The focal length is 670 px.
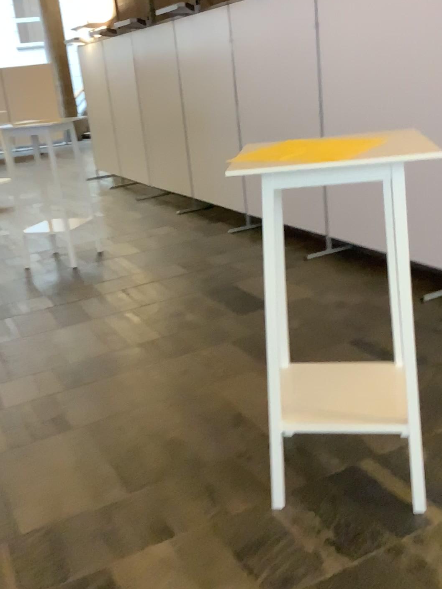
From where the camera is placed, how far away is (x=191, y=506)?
2.38 m

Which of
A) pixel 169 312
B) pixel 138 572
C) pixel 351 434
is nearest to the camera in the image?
pixel 138 572

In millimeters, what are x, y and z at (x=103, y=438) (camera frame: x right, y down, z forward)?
(-501, 611, 2879)

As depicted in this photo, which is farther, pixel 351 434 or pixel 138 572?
pixel 351 434

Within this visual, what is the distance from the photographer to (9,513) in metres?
2.45

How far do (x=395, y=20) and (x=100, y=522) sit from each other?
3.18 meters

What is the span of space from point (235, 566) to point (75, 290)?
3.10 meters

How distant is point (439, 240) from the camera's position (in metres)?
4.09

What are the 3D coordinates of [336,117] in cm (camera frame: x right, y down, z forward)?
(79, -121, 458)

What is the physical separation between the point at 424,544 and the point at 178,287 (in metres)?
2.89

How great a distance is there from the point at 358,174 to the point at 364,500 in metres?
1.13

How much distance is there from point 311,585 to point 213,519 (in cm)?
44

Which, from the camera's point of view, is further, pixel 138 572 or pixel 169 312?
pixel 169 312

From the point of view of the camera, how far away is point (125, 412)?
3076 mm

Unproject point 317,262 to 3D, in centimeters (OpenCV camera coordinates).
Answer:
(71, -24, 495)

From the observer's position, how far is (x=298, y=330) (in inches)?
149

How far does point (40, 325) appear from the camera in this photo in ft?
14.1

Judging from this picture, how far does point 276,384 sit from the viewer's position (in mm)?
2251

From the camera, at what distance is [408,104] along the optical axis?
3945 mm

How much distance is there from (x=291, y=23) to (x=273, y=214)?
9.63 feet

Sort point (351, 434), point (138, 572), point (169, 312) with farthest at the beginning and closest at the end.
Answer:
point (169, 312), point (351, 434), point (138, 572)

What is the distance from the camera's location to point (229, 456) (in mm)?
2656
